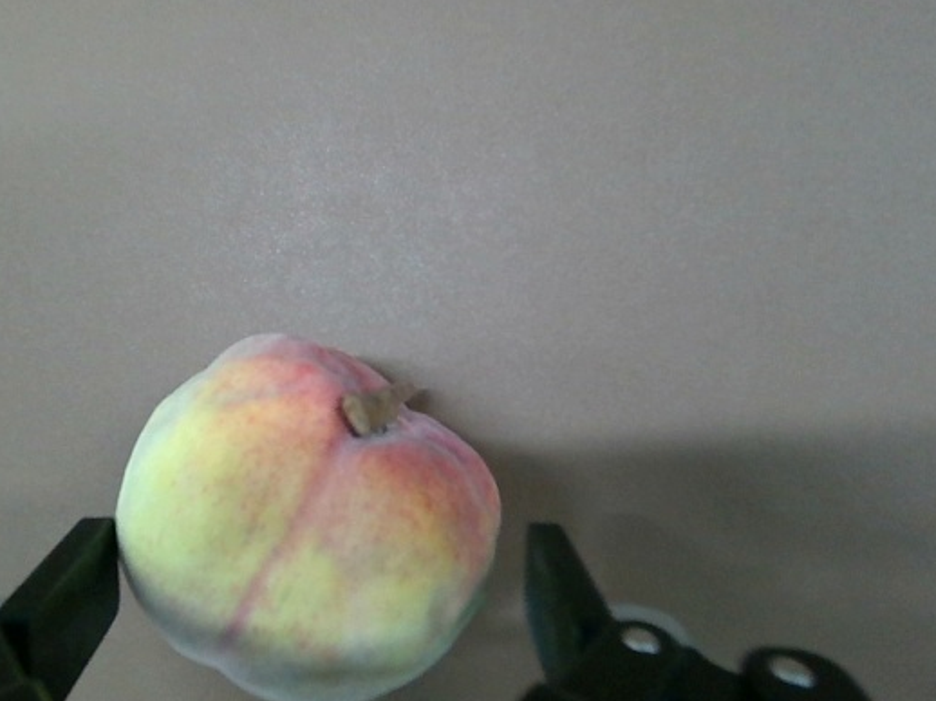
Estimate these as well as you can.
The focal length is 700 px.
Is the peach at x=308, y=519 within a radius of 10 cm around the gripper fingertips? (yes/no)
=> yes
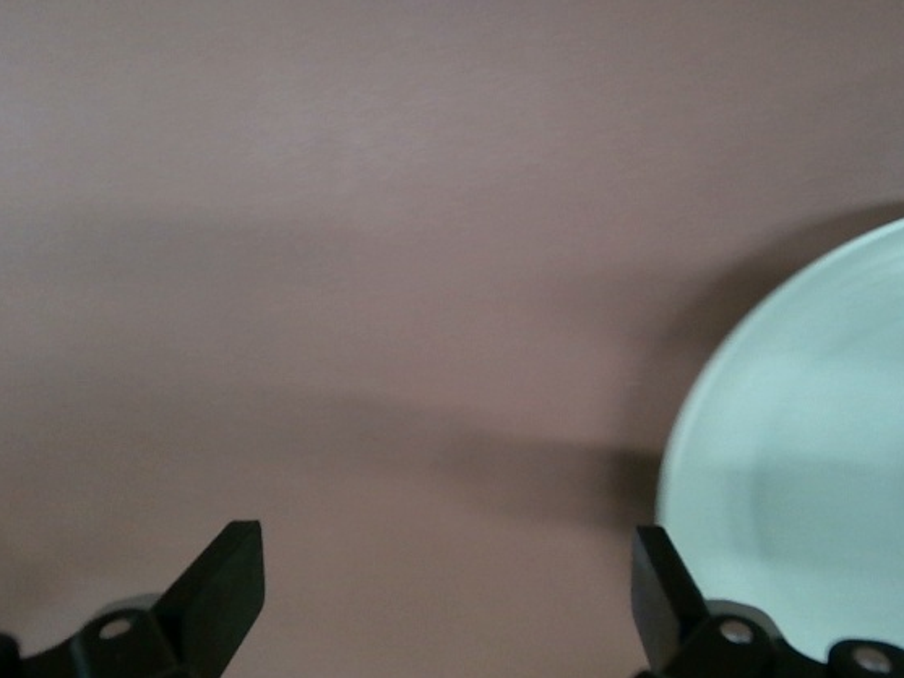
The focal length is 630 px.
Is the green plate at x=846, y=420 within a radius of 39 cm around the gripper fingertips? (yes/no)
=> yes
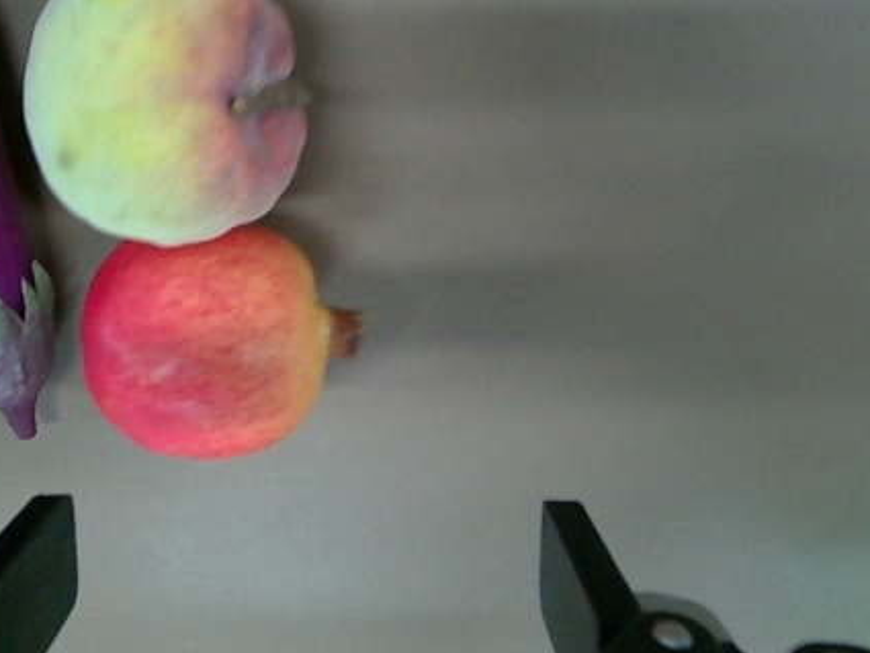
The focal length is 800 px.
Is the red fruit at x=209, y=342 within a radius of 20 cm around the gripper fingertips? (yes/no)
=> yes
